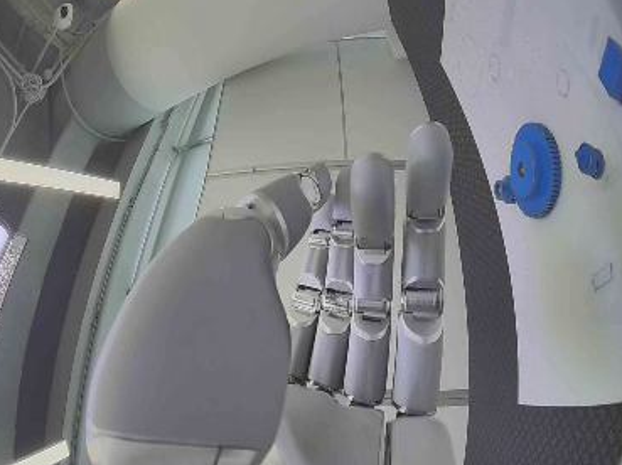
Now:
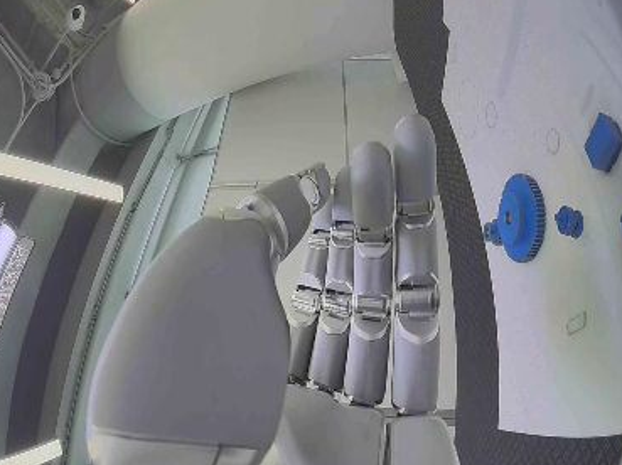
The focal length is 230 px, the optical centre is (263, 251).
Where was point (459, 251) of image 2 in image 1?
[466, 218]
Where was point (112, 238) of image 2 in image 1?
[110, 235]
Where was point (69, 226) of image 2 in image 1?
[67, 227]
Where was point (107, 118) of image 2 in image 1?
[100, 115]
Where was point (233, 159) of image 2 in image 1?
[229, 147]
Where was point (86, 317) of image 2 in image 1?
[88, 317]
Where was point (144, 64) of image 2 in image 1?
[135, 57]
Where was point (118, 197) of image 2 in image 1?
[115, 194]
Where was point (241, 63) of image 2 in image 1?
[234, 48]
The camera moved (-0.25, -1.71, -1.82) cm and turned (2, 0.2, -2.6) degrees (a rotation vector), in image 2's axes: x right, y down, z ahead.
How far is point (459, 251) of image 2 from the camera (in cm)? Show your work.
Match in image 1: (466, 218)
Lens distortion: too large to triangulate
Estimated depth ≈ 28.2 cm
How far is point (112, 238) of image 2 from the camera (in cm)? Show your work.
Match in image 1: (110, 235)
Lens distortion: too large to triangulate
Estimated depth ≈ 144.1 cm
